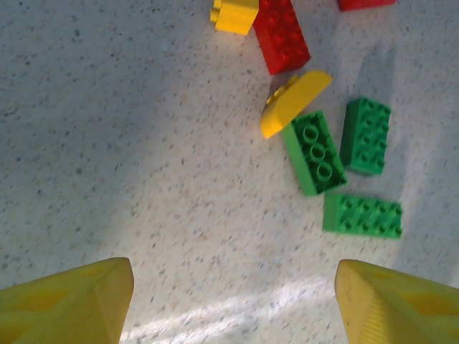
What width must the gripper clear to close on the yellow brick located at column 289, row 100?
2.4 centimeters
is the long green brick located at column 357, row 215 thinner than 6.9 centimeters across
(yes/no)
Yes
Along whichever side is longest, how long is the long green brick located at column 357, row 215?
6.5 centimeters
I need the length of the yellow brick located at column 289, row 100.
6.3 centimeters
